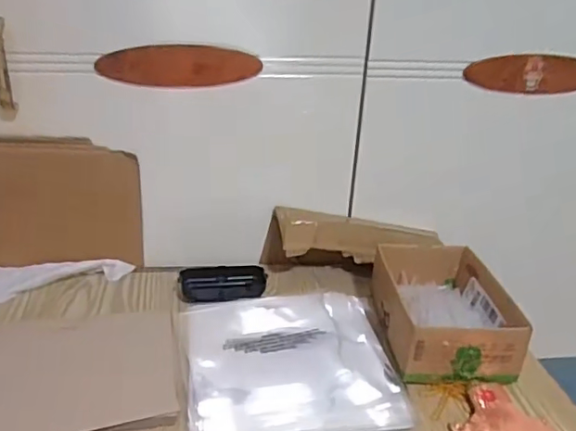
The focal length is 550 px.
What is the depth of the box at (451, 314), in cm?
63.4
